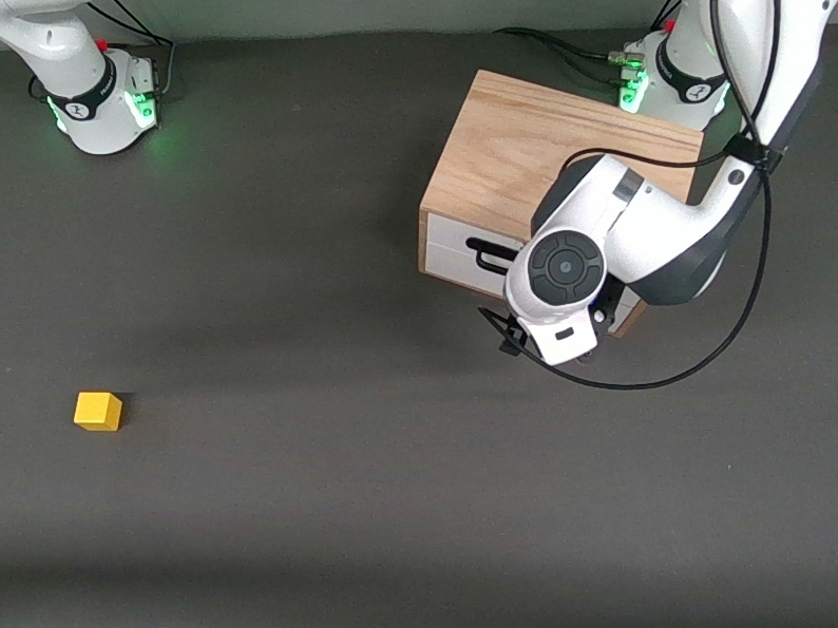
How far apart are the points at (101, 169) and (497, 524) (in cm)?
92.9
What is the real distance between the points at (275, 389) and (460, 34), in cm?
78.1
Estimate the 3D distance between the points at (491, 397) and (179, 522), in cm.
51.0
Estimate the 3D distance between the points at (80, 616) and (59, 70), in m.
0.83
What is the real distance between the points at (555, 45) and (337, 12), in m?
0.42
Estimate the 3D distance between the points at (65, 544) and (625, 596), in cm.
81.2
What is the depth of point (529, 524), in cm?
100.8
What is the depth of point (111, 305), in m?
1.16
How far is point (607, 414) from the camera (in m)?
1.05
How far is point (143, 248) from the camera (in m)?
1.19
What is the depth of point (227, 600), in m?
0.99
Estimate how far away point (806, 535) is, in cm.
98.3
